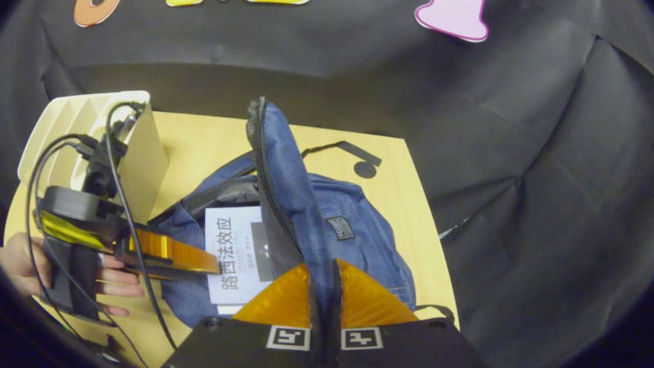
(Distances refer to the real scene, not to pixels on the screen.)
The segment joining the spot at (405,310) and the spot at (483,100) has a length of 642 mm.
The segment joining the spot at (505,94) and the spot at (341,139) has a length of 472 mm.
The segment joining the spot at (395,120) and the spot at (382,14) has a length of 320 mm.
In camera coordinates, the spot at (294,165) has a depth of 135 mm.
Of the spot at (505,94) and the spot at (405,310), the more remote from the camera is the spot at (505,94).
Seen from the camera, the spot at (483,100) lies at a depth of 521 mm.
